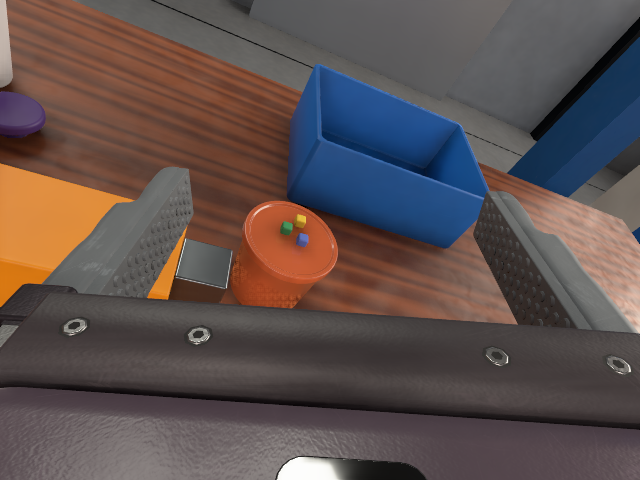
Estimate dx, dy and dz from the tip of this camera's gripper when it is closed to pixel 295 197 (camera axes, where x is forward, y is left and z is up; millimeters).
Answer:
(467, 43, 49)

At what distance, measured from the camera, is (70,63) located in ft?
2.07

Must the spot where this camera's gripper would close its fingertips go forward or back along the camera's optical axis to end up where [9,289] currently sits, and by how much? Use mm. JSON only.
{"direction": "forward", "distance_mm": 121}

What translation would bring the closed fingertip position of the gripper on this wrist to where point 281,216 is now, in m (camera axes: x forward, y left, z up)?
(0.310, 0.049, 0.012)

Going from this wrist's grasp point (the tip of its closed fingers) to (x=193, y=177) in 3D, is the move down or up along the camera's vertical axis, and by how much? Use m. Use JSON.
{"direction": "up", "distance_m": 0.072}

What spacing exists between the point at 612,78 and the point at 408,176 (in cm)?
77.8

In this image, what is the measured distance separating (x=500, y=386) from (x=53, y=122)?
0.63 m

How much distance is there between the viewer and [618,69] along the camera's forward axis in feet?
3.33

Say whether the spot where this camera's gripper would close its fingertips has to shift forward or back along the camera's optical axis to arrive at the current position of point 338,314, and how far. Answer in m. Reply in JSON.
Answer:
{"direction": "back", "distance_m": 0.085}

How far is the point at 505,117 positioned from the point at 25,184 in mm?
3983

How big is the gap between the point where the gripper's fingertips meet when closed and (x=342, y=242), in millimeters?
469

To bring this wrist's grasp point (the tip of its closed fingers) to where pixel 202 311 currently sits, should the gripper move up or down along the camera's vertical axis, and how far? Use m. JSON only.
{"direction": "down", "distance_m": 0.027}

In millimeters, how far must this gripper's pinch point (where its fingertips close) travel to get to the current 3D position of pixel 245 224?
290

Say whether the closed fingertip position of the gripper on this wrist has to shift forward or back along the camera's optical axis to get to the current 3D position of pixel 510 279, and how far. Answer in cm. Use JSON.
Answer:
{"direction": "back", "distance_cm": 3.1}

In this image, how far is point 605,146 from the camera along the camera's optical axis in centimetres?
104.7

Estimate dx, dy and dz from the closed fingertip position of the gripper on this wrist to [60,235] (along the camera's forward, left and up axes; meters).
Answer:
(0.125, 0.182, -0.011)

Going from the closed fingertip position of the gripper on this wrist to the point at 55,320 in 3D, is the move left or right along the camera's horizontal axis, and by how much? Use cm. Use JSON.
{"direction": "left", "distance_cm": 5.1}

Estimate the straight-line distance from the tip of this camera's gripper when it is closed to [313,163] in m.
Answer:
0.43

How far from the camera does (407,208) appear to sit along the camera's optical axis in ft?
2.14

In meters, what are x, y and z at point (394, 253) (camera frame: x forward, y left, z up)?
(0.665, -0.117, -0.021)
